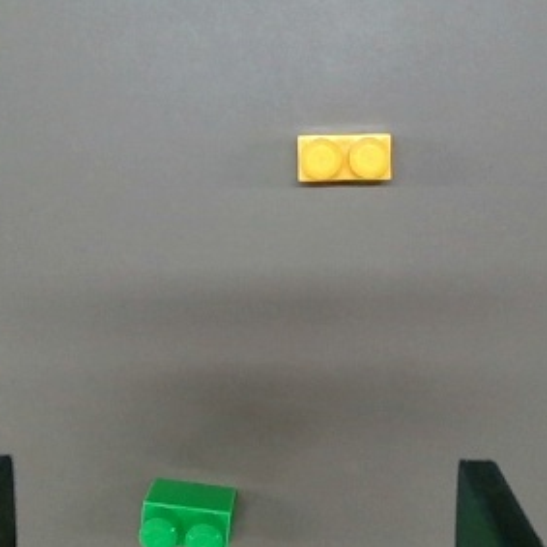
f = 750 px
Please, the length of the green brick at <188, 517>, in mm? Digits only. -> 64
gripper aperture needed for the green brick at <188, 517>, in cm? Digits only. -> 4.3
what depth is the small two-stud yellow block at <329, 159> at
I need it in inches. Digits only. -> 19.7
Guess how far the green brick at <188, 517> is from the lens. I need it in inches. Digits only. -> 20.6
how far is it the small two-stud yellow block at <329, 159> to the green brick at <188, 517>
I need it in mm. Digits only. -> 269
